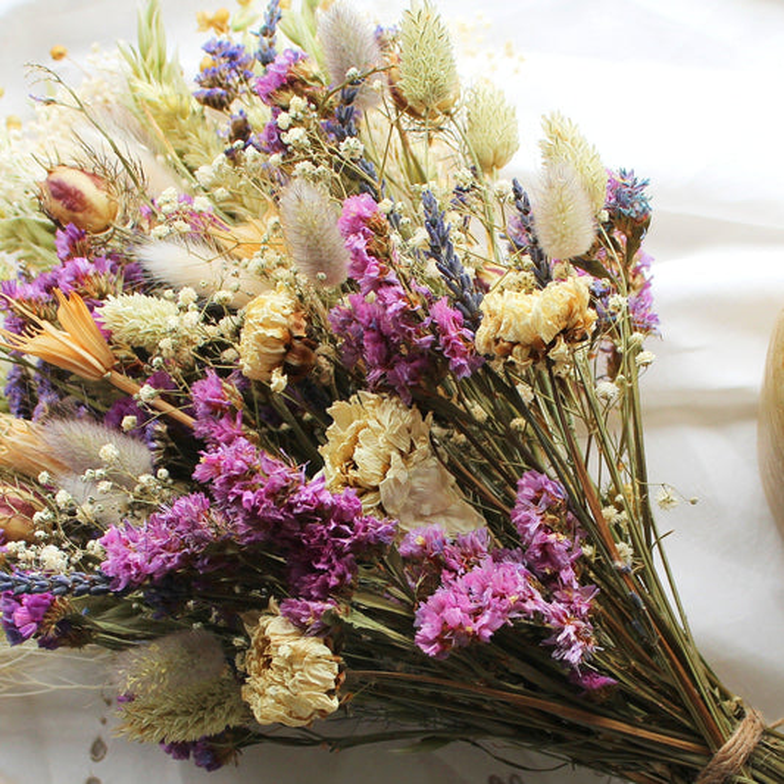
### Checking: how far is the purple petal cluster at pixel (380, 311) from my camera right now in metres? Number only.
0.438

### Hey, how wide's the cream chrysanthemum bloom at pixel (393, 465) in metres? Number only.
0.036

### Let me know the length of the purple petal cluster at pixel (380, 311). Measure in metres. Number only.
0.070

### I need the length of the white feathery grass plume at pixel (199, 269). Measure in metres. Number only.
0.050

### Need to know how long the dried lavender sprig at pixel (450, 262) is before moving on. Measure in metres. Number only.
0.046

### what length is the cream chrysanthemum bloom at pixel (393, 465)
Measure in metres. Number only.
0.062

